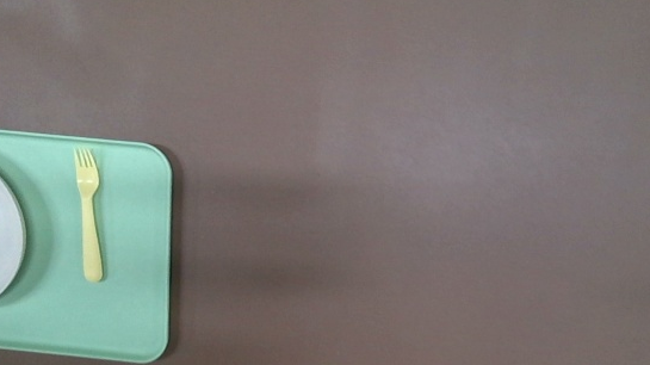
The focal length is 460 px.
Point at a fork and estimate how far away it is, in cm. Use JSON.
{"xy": [88, 181], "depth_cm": 53.0}
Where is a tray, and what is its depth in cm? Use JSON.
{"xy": [51, 310], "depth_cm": 56.5}
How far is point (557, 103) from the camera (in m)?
0.501
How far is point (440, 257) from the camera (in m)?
0.538
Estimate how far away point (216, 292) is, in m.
0.556
